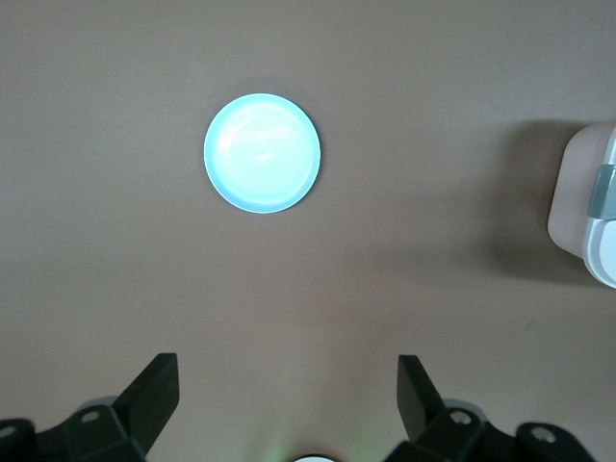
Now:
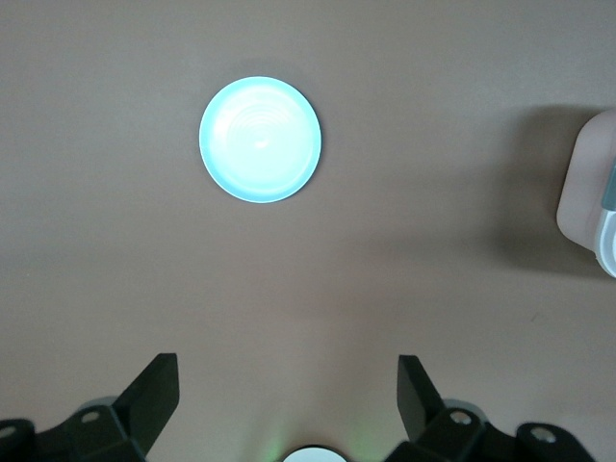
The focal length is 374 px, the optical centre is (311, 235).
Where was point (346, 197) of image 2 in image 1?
[344, 208]
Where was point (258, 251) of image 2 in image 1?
[259, 261]
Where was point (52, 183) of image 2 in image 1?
[61, 195]
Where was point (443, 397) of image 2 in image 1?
on the gripper
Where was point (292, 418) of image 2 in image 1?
[292, 426]
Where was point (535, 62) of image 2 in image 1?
[523, 79]
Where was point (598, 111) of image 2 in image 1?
[583, 125]
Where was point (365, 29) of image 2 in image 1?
[361, 49]
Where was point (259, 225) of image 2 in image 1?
[261, 235]
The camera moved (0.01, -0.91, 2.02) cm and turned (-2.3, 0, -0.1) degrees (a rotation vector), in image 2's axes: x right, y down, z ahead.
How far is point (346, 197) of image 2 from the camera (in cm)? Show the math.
In image 1: (344, 208)
Lens distortion: small
With the camera's turn undone = (344, 208) rotated by (2.3, 0, 0.1) degrees = (344, 193)
Disparity in y = 193 - 197 = -4 px, too small to triangulate
Estimated depth ≈ 59.1 cm
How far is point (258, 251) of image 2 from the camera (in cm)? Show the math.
In image 1: (259, 261)
Lens distortion: small
With the camera's turn undone = (259, 261) rotated by (2.3, 0, 0.1) degrees = (259, 246)
Disparity in y = 246 - 251 = -5 px, too small to triangulate
Estimated depth ≈ 62.0 cm
